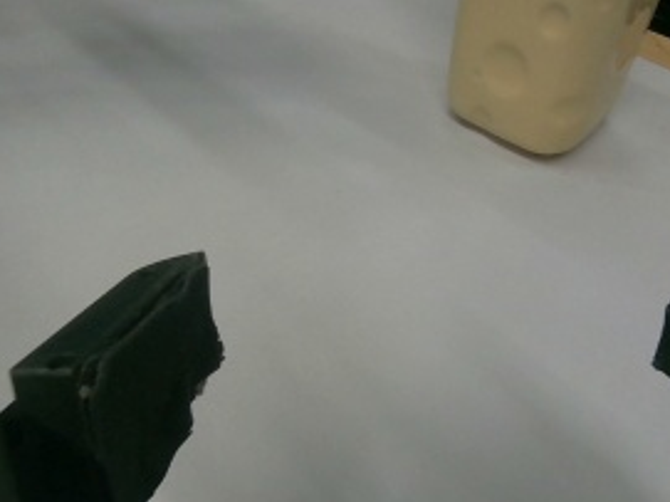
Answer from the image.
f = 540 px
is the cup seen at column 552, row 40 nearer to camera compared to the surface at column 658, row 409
No.
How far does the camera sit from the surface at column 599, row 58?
Estimated at 0.240 meters.
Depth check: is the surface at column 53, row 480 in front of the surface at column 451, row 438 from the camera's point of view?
Yes.
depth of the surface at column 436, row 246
About 0.248 meters from the camera.
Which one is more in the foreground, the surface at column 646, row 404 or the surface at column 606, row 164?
The surface at column 646, row 404 is the nearer one.
